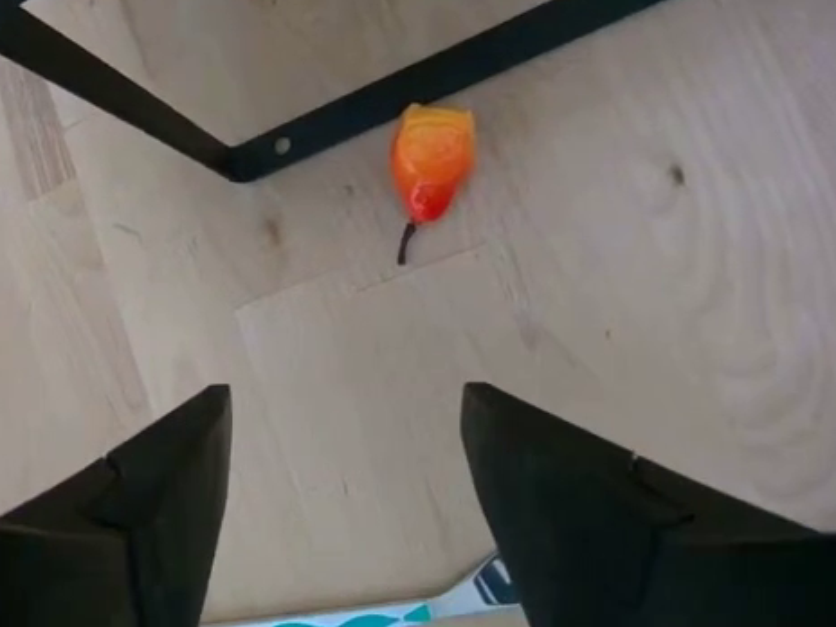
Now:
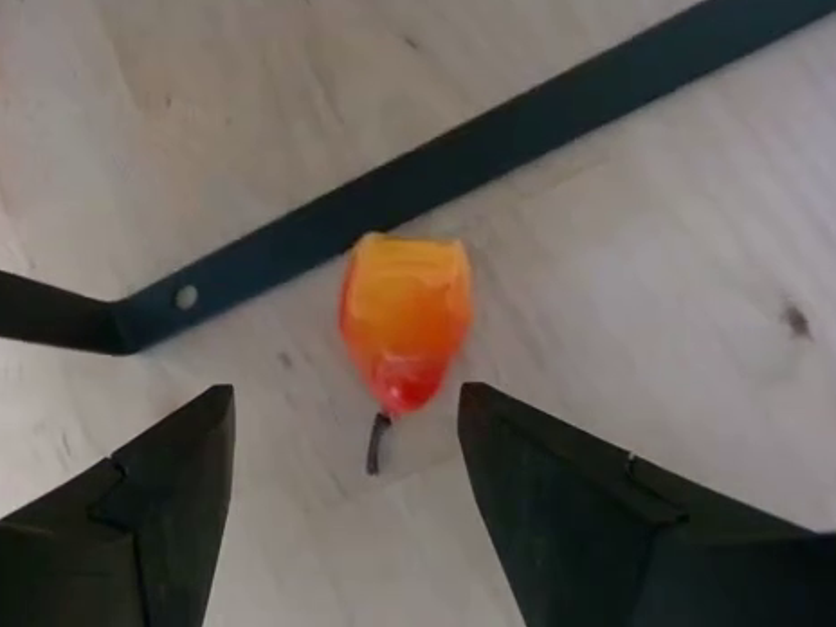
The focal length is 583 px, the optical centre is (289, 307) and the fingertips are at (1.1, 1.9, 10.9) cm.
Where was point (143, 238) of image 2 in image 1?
[252, 103]
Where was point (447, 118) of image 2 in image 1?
[470, 27]
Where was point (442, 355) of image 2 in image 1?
[453, 185]
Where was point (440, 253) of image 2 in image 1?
[458, 118]
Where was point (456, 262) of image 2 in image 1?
[468, 124]
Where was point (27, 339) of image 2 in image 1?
[168, 169]
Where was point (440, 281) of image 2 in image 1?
[456, 135]
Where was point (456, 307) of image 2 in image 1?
[465, 154]
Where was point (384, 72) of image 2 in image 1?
out of view
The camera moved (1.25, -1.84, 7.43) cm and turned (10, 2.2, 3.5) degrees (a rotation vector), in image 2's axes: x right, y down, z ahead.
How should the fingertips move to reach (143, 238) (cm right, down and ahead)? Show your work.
Match in image 1: (252, 103)
Lens distortion: small
Corrected for the turn = (252, 103) rotated by (-10, -2.2, -3.5) degrees = (223, 214)
Parallax in x = 223 - 143 = 80 px
Pixels from centre = 223 - 289 = -66 px
Depth = (focal length * move right - pixels from centre * move ahead) / parallax = (583 * 1.25 - (-66) * 7.43) / 80 = (728.75 - (-490.38)) / 80 = 1219.13 / 80 = 15.2 cm
Right of the camera = (x - centre x) * depth / focal length = (143 - 289) * 15.2 / 583 = -3.8 cm
Down from the camera = (y - centre y) * depth / focal length = (238 - 307) * 15.2 / 583 = -1.8 cm
From the fingertips = (right, down, depth) - fingertips = (-3.8, -1.8, 15.2) - (1.1, 1.9, 10.9) = (-4.9, -3.7, 4.3) cm
Would closing now pinch that exact spot? no
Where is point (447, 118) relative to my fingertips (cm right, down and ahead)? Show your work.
Match in image 1: (470, 27)
Lens distortion: small, but the point shifts too little to triangulate reliably
Depth: about 13.4 cm
Right of the camera = (x - centre x) * depth / focal length = (447 - 289) * 13.4 / 583 = 3.6 cm
Down from the camera = (y - centre y) * depth / focal length = (118 - 307) * 13.4 / 583 = -4.3 cm
From the fingertips = (right, down, depth) - fingertips = (3.6, -4.3, 13.4) - (1.1, 1.9, 10.9) = (2.5, -6.2, 2.5) cm
Would closing now pinch that exact spot? no
